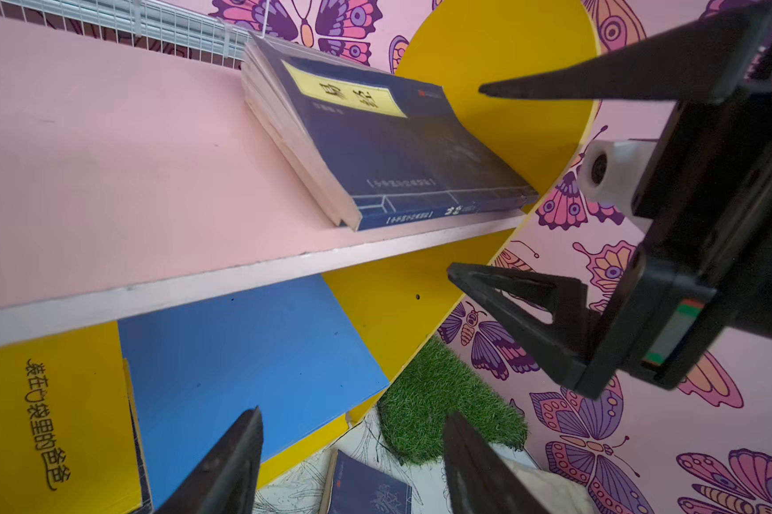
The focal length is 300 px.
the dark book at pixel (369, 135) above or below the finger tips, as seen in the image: above
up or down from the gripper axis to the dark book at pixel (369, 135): up
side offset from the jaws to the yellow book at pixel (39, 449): left: 199 millimeters
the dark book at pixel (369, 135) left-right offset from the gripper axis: right: 8 millimeters
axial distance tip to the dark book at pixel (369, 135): 114 millimeters
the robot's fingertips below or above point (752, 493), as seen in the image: above
